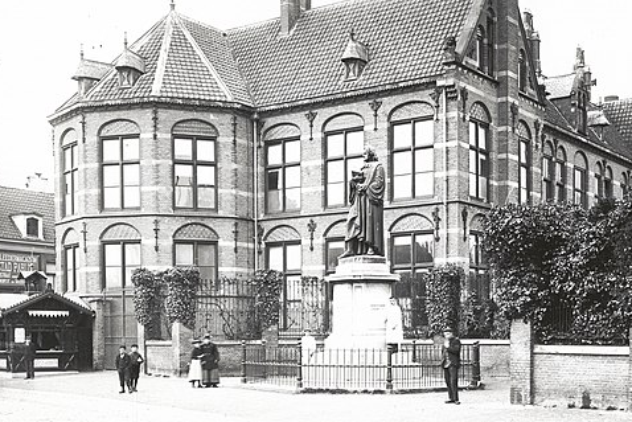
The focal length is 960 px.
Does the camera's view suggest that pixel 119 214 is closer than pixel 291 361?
No

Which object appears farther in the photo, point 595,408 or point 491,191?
point 491,191

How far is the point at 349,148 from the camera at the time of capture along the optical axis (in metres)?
31.6

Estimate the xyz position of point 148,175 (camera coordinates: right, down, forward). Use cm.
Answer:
(-551, -118, 3165)

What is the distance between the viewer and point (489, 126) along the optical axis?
31271mm

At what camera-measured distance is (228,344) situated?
27079 mm

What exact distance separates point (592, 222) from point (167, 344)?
14.1 meters

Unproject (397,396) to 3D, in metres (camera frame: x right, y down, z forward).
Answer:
(1.71, 3.88, 20.21)

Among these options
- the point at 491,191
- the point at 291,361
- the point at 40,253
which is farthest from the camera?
the point at 40,253

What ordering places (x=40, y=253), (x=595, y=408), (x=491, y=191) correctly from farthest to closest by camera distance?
(x=40, y=253) > (x=491, y=191) > (x=595, y=408)

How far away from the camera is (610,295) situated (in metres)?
17.6

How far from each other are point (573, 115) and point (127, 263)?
19.8 m

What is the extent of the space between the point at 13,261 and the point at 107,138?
41.8ft

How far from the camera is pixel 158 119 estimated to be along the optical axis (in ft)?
104

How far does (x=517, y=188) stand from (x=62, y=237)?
15771 millimetres

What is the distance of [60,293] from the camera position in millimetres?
33059

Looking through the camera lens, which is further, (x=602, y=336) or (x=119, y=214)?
(x=119, y=214)

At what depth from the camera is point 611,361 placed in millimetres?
17169

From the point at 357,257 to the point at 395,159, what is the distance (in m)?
9.07

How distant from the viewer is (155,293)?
29701mm

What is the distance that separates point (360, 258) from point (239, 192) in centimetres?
1163

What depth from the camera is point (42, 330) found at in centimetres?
3015

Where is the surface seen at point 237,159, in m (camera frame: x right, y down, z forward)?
(-2.71, -1.78, 33.07)
